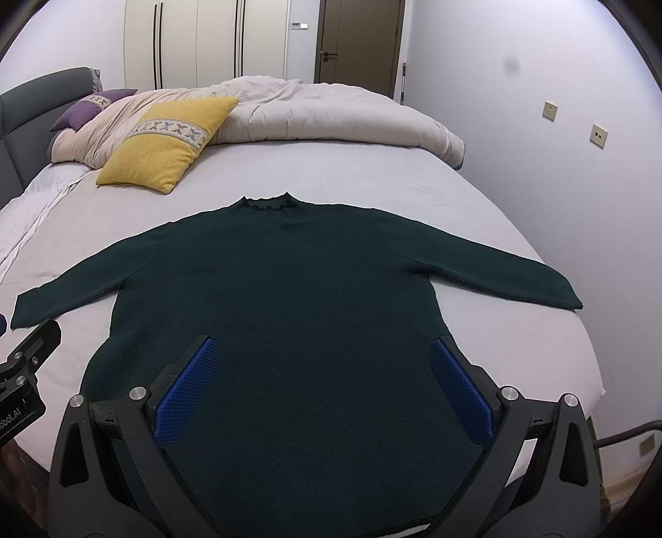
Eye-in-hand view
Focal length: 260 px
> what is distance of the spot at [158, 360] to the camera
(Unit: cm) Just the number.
28.3
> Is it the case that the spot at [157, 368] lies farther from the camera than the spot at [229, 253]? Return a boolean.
False
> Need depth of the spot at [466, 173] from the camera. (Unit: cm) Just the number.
150.8
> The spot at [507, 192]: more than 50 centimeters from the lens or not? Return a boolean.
True
